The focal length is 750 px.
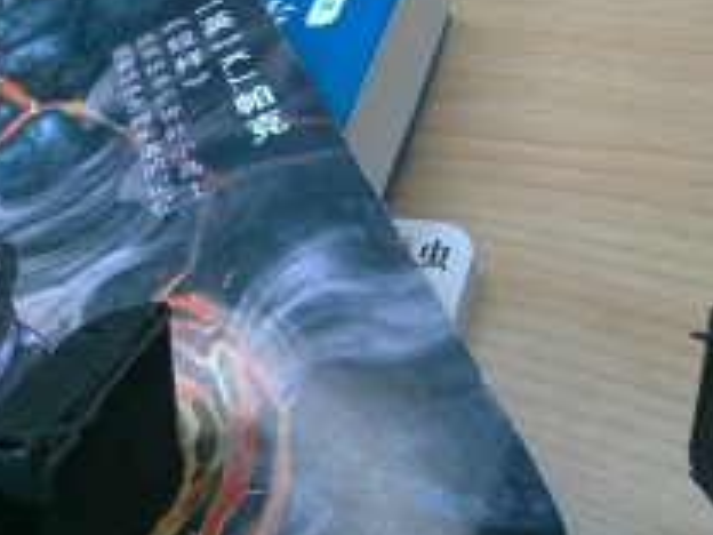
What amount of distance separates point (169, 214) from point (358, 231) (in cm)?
3.3

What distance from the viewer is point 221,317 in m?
0.12

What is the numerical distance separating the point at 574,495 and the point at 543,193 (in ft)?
0.25

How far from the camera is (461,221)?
184 millimetres

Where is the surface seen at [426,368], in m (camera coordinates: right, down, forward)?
(0.009, 0.013, 0.095)

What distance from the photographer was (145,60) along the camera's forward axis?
0.550 feet

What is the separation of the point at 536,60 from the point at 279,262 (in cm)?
12.5

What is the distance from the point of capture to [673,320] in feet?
0.50

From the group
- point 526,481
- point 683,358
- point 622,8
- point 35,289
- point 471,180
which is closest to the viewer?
point 526,481

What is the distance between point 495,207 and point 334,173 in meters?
0.07

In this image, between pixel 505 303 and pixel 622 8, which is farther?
pixel 622 8

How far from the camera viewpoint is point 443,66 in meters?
0.22

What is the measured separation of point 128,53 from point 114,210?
0.05 m

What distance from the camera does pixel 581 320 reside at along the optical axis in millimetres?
159

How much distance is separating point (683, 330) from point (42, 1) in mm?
177

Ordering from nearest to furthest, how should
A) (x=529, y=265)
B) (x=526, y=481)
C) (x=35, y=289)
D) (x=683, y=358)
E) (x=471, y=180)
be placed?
(x=526, y=481) → (x=35, y=289) → (x=683, y=358) → (x=529, y=265) → (x=471, y=180)

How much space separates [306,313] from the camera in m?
0.11

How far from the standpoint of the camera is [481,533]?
87 mm

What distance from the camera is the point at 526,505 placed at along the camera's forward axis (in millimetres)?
87

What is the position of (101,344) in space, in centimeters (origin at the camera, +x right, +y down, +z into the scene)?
(-2.7, 0.8, 7.9)

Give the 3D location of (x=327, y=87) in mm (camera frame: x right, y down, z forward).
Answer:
(-6, -38, 158)

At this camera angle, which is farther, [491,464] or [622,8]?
[622,8]

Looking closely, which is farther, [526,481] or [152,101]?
[152,101]
